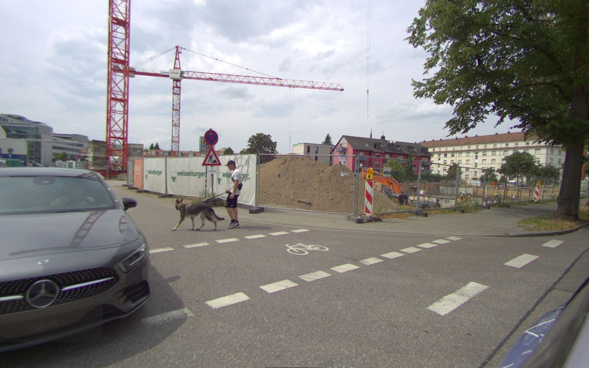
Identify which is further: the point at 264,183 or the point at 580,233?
the point at 264,183

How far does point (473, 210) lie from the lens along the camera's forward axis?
13818 millimetres

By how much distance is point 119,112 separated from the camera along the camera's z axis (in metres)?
38.3

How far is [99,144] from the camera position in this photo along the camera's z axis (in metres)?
35.2

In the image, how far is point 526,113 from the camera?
1277 cm

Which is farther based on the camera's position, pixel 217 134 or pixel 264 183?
pixel 264 183

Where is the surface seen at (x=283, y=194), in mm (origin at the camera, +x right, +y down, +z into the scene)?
(-368, 699, 15377)

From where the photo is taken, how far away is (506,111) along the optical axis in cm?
1355

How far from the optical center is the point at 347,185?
54.2 ft

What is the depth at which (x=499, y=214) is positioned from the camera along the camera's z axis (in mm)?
13073

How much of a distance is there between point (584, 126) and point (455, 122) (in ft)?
18.3

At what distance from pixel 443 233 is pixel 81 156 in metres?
48.7

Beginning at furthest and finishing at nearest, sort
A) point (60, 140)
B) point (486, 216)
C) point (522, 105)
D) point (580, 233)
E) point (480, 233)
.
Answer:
1. point (60, 140)
2. point (522, 105)
3. point (486, 216)
4. point (580, 233)
5. point (480, 233)

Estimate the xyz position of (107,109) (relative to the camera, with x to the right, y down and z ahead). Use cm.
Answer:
(-2250, -837, 3737)

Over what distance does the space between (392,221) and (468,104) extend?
8.86 meters

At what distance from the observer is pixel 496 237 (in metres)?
7.68

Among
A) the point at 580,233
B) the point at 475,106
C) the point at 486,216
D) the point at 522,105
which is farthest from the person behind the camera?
the point at 475,106

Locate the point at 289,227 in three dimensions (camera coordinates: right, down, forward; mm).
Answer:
(-19, 1185, 8032)

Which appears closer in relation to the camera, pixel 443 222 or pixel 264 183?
pixel 443 222

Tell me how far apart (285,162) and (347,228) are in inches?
379

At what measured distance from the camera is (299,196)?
15.3 meters

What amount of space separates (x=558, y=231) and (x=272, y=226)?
28.4 ft

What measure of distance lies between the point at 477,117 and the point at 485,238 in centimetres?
1082
